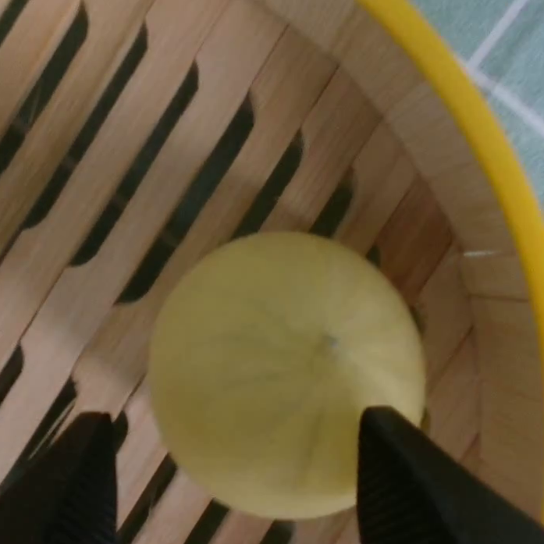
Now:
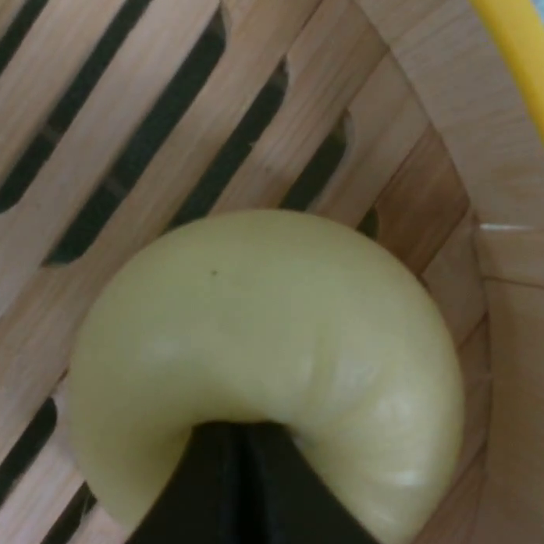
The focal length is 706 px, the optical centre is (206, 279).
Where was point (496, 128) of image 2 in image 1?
[464, 177]
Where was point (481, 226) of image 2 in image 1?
[465, 254]
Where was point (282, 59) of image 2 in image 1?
[298, 131]
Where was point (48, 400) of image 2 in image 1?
[121, 413]
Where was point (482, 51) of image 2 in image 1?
[445, 122]
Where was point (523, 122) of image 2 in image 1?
[480, 172]
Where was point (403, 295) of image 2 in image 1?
[402, 309]
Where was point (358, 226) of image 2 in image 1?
[366, 255]
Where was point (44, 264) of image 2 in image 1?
[117, 303]
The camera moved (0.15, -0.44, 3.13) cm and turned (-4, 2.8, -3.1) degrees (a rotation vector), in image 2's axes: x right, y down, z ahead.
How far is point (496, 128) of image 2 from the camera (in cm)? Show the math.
Same point in image 1: (464, 177)
Lens distortion: small
With the camera's turn undone = (464, 177) rotated by (4, -2.8, 3.1) degrees = (435, 141)
Disparity in x = 435 - 496 = -61 px
Pixels from centre = 435 - 206 = 229 px
Depth = (focal length * move right - pixels from centre * move ahead) / disparity = (706 * 0.15 - 229 * 3.13) / (-61) = (105.9 - 716.77) / (-61) = -610.87 / (-61) = 10.0 cm
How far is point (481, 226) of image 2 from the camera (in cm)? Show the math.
Same point in image 1: (465, 254)
Lens distortion: small
With the camera's turn undone = (465, 254) rotated by (4, -2.8, 3.1) degrees = (430, 218)
Disparity in x = 430 - 481 = -51 px
Pixels from centre = 430 - 206 = 224 px
Depth = (focal length * move right - pixels from centre * move ahead) / disparity = (706 * 0.15 - 224 * 3.13) / (-51) = (105.9 - 701.12) / (-51) = -595.22 / (-51) = 11.7 cm
